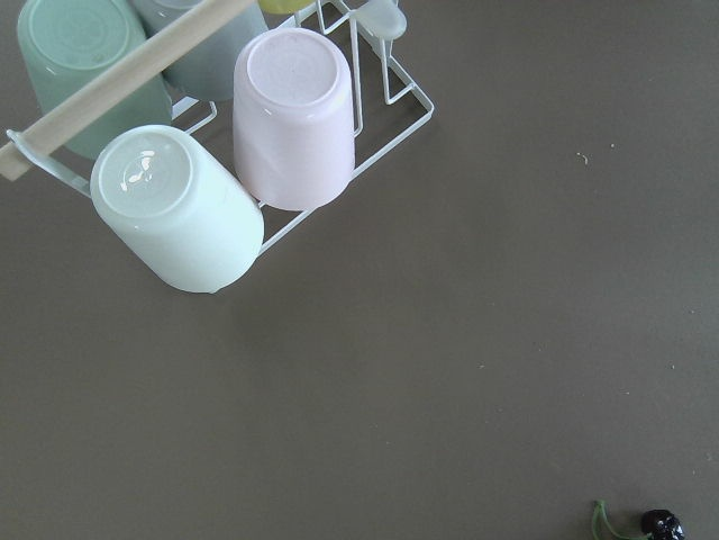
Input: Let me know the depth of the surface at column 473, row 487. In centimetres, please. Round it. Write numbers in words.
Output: Thirty-nine centimetres.
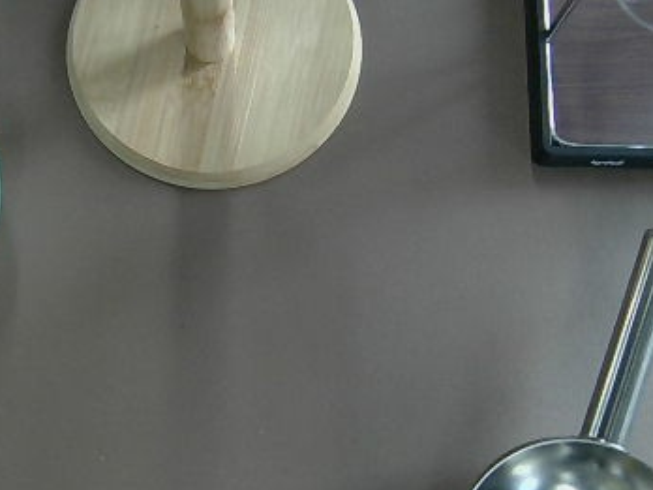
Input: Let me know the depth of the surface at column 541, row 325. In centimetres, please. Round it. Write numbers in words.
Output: Forty-three centimetres.
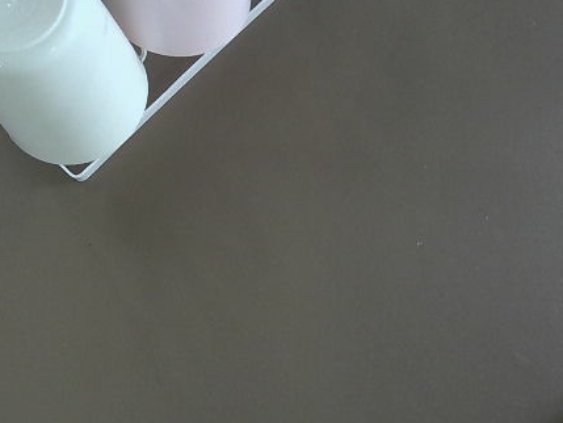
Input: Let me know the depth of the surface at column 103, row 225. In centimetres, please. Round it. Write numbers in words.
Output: Thirty-seven centimetres.
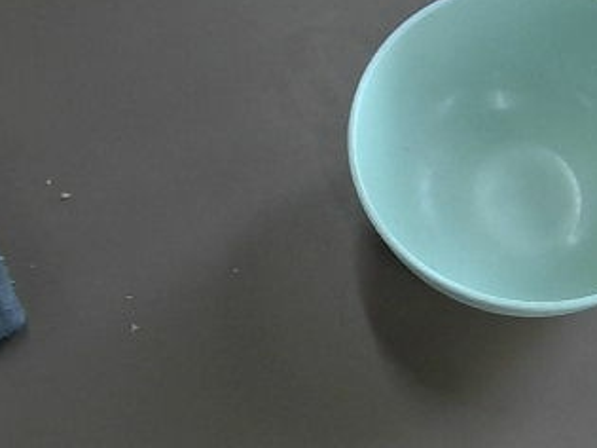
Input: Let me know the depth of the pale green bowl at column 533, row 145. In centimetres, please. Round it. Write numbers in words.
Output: Thirty-six centimetres.
